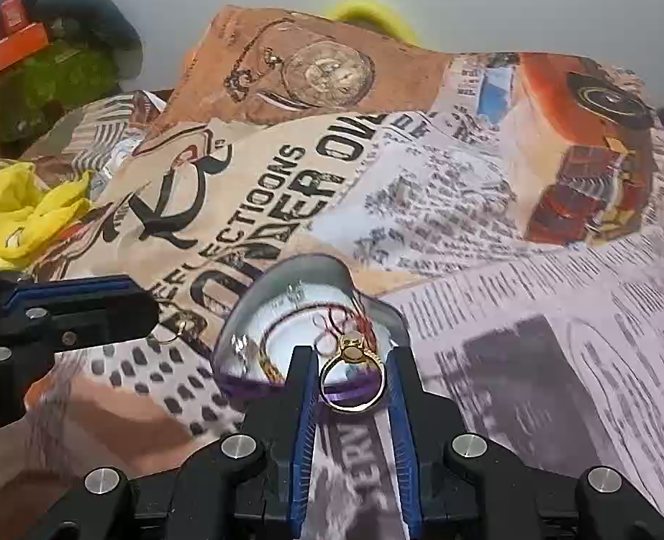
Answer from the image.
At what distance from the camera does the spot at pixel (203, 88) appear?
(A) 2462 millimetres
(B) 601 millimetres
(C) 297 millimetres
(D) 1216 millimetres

B

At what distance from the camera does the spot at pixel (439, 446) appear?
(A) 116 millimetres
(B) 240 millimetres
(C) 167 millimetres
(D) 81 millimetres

D

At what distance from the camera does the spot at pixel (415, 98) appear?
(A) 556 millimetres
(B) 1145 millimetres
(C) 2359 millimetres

A

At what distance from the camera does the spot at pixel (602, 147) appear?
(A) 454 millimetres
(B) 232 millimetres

A

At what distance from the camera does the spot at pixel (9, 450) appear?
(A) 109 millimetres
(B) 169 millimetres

B

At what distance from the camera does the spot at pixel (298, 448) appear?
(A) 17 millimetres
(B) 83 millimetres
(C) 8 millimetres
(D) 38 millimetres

B

